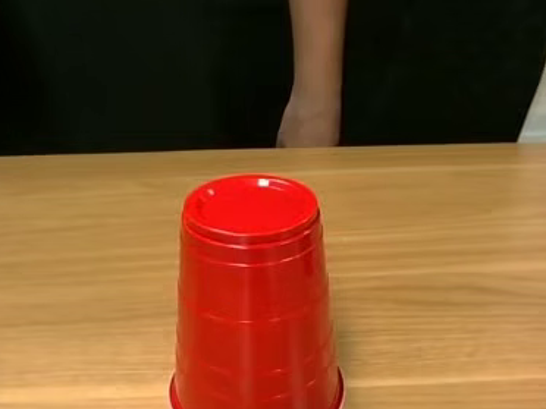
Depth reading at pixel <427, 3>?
62.3 cm.
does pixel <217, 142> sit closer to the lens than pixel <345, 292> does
Nope.
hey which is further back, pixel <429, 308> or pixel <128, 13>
Pixel <128, 13>.
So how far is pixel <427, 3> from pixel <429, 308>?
37.9 cm.
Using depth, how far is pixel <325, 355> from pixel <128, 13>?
49.9 cm.
